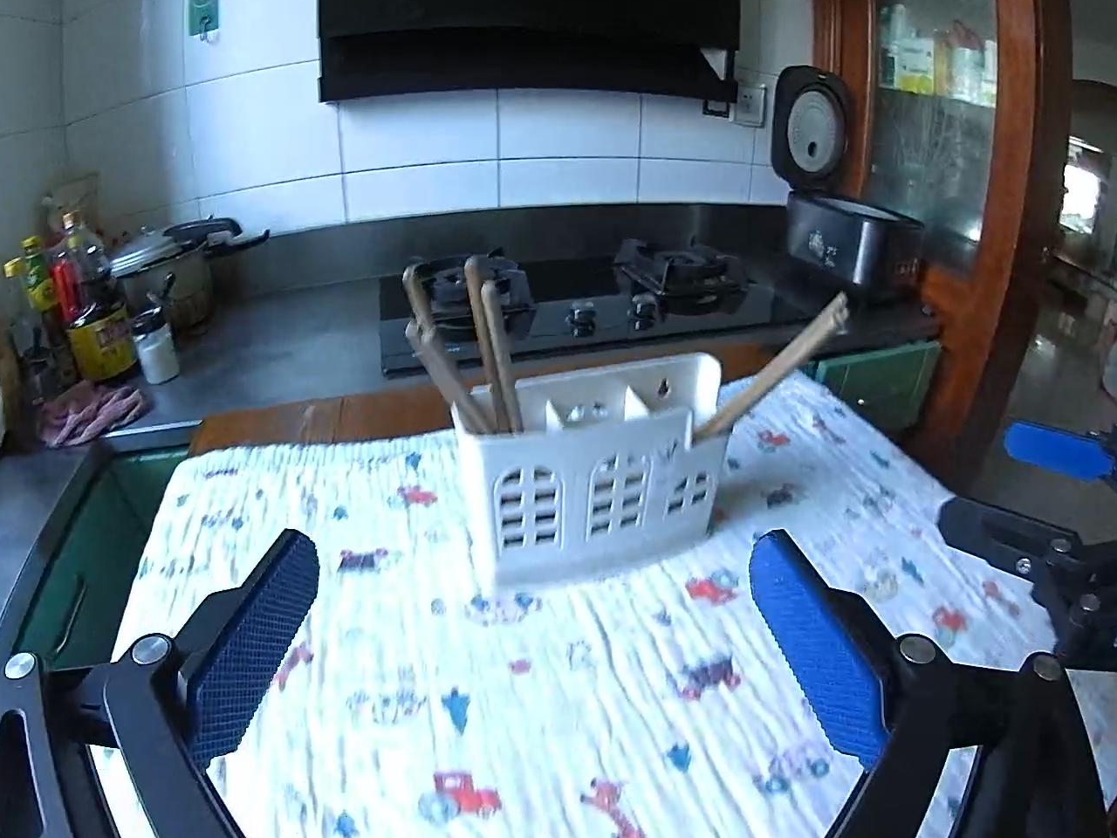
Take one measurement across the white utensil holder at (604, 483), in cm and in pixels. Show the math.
True size ≈ 15.3 cm
Opposite edges: (583, 370), (612, 570)
Apparent size = √((612 − 583)² + (570 − 370)²) = 202 px
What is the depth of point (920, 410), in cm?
101.1
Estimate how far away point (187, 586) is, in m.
0.36
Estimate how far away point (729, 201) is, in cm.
126.3
